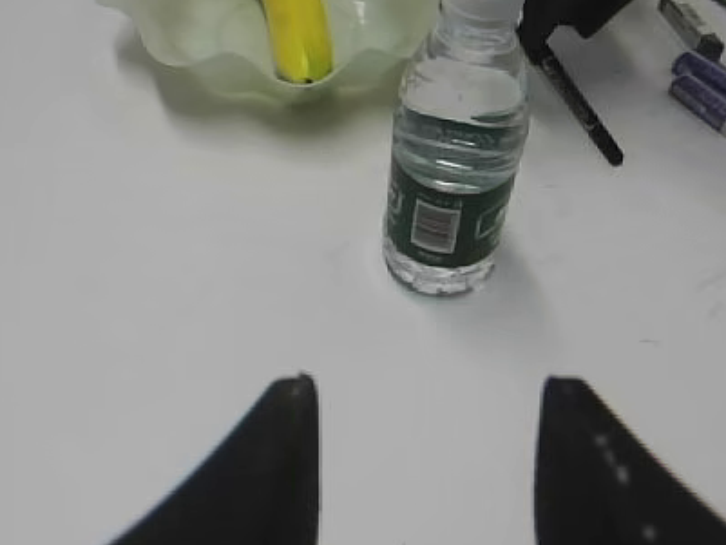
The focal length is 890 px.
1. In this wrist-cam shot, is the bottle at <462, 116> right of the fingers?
yes
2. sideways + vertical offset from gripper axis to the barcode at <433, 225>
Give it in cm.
0.7 right, 7.7 down
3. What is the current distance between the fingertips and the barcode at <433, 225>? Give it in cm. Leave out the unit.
28.1
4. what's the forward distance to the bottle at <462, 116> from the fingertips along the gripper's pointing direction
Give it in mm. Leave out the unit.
248
